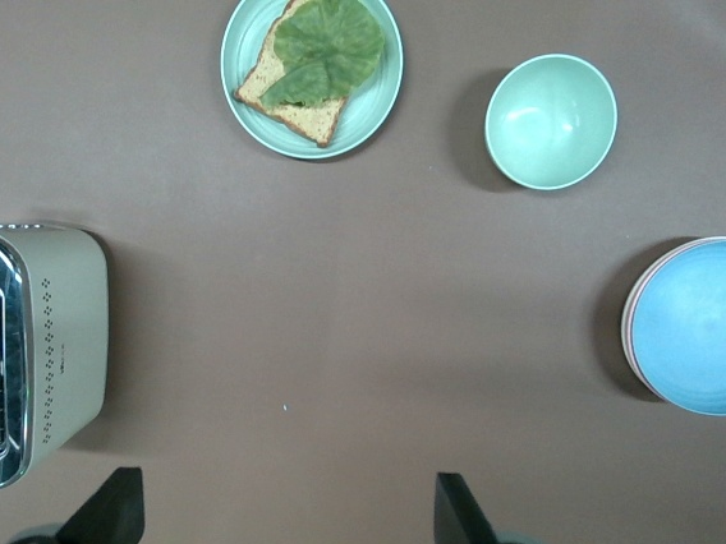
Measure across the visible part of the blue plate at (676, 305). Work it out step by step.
Actual size ≈ 17.4 cm
Opposite edges: (674, 250), (674, 402)
Apparent size = 402 − 250 = 152 px
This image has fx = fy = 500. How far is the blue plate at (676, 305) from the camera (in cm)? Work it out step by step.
Distance = focal length × actual size ÷ apparent size = 500 × 17.4 ÷ 152 = 57.2 cm
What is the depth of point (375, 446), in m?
0.63
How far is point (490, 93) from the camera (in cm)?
55.3
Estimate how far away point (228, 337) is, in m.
0.61
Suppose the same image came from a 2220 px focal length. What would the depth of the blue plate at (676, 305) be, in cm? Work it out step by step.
Distance = focal length × actual size ÷ apparent size = 2220 × 17.4 ÷ 152 = 254.1 cm
